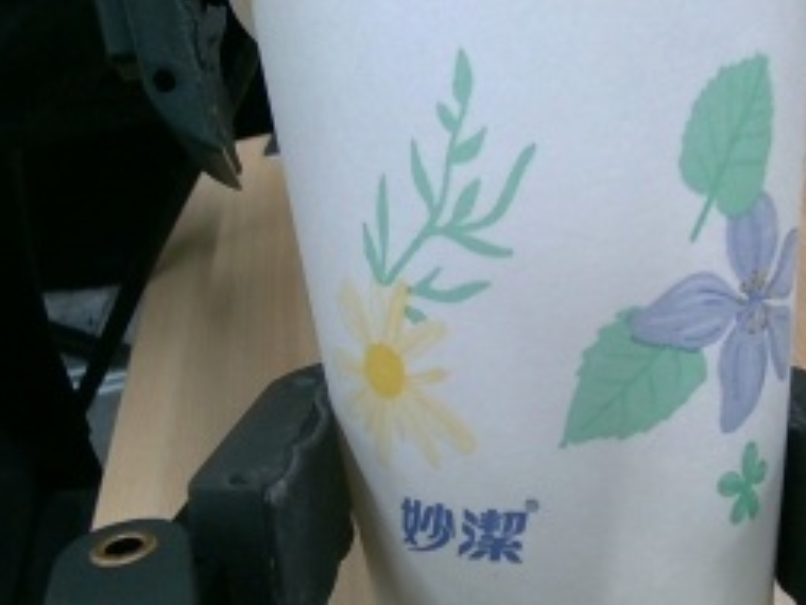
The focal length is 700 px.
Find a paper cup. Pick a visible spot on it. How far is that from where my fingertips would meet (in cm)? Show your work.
Where the fingertips would meet: pixel (547, 415), depth ≈ 11.2 cm
Paper cup: pixel (543, 144), depth ≈ 5.6 cm
Ahead = object depth - fingertip depth = 5.6 - 11.2 = -5.6 cm
Right of the fingertips ≈ -0.5 cm
Down from the fingertips ≈ -2.5 cm
Total distance = √(ahead² + right² + down²) = √((-5.6)² + (-0.5)² + (-2.5)²) = 6.2 cm
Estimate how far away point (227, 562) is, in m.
0.07
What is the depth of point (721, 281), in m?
0.06
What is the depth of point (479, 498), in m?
0.07
